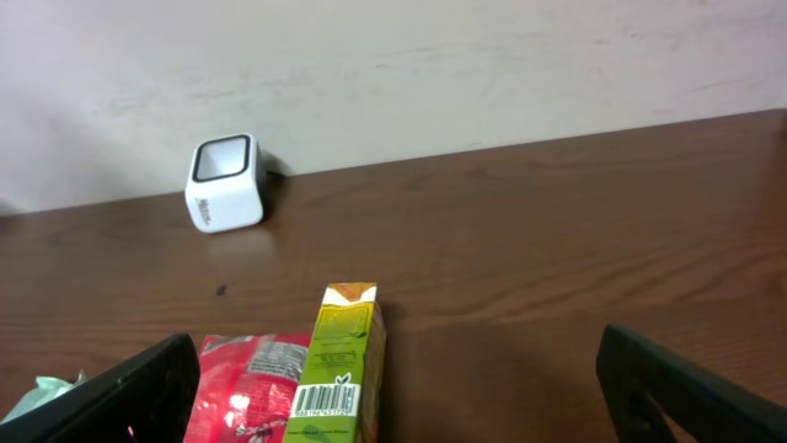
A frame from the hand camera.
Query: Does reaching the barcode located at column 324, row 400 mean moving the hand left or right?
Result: Left.
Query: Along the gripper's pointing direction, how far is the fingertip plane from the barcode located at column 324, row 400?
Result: 8.3 cm.
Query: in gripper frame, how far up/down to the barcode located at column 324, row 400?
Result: Down by 10.7 cm.
